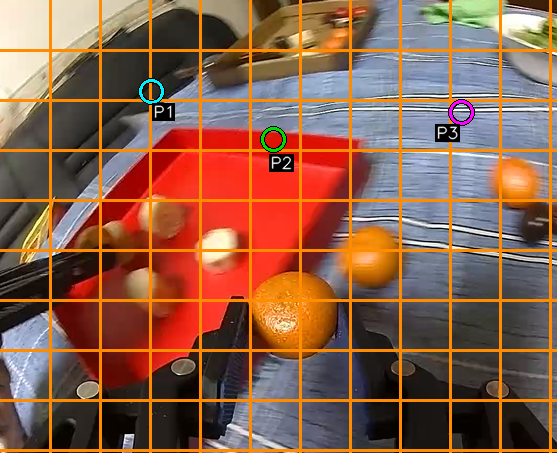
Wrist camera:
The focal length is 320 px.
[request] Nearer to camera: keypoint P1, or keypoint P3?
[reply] Keypoint P3.
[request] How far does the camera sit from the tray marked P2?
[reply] 27 centimeters.
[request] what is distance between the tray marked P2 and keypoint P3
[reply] 17 centimeters.
